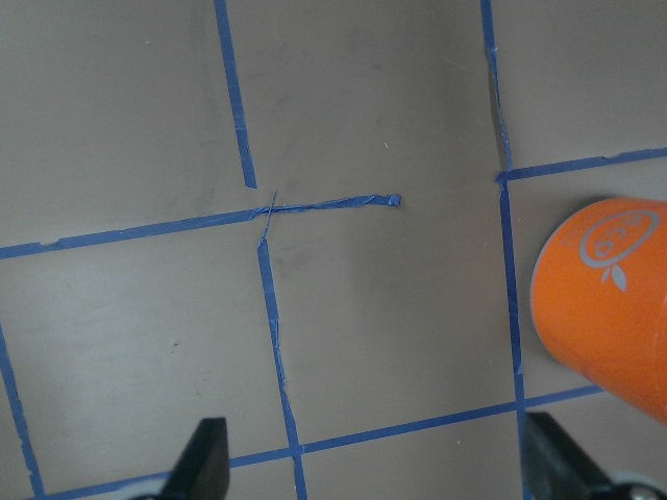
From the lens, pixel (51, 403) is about 0.446 meters away.
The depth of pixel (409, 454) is 0.498 meters.
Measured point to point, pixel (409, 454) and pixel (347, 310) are 0.168 meters apart.
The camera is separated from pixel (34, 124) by 0.411 meters.
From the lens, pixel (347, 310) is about 0.468 meters away.
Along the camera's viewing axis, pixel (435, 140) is 0.454 meters out.
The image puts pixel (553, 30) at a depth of 0.453 meters.
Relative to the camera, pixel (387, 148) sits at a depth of 0.450 meters.
